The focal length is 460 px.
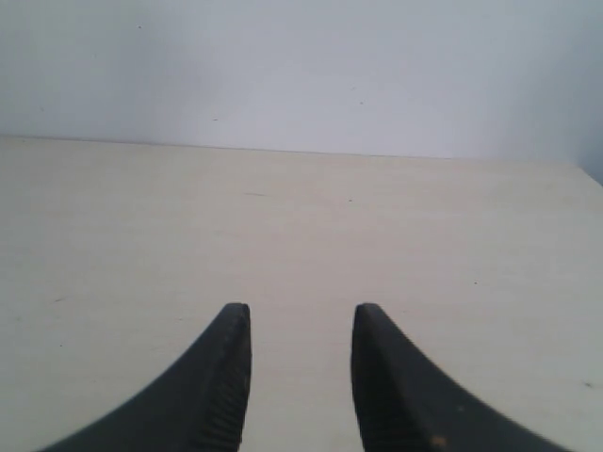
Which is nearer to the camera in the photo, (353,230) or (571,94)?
(353,230)

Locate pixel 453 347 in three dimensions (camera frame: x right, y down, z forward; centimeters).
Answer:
(12.2, 11.1, 37.0)

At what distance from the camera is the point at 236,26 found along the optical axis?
0.60 meters

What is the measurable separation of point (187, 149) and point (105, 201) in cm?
17.4

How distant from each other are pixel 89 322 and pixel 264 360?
0.478 feet

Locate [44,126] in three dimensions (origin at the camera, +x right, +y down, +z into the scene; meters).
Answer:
(-0.372, -0.119, 0.684)

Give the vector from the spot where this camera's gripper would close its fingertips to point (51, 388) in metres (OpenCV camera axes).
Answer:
(-0.170, 0.092, 0.201)

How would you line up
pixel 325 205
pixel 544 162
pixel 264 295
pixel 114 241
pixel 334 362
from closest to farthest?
pixel 334 362 → pixel 264 295 → pixel 114 241 → pixel 325 205 → pixel 544 162

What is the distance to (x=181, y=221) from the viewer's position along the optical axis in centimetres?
51.3

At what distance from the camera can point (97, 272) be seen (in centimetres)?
43.0

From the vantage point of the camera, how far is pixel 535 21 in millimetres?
583

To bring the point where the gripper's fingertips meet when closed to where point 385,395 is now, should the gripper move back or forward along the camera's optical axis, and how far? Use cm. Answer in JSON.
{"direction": "back", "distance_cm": 3.5}

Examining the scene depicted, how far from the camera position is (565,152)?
0.68m

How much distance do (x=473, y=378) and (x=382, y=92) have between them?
40.8cm

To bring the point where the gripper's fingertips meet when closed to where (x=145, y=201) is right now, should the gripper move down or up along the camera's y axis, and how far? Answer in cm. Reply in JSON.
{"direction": "up", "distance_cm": 4.0}

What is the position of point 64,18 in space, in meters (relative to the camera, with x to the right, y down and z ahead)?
(-0.302, -0.244, 0.603)

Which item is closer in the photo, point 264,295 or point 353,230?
point 264,295

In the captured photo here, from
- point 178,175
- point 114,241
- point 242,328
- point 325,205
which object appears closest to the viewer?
point 242,328

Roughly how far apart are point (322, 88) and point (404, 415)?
1.964ft

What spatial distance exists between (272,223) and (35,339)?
0.25 meters

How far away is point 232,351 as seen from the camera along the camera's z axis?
0.09m

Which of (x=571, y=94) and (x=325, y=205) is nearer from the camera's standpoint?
(x=325, y=205)

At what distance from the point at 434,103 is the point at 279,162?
0.757ft

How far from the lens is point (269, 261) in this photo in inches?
18.02

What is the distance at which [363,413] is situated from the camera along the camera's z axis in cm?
10.5

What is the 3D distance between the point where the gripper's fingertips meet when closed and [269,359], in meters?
0.25

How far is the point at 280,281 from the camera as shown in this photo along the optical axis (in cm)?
43.1
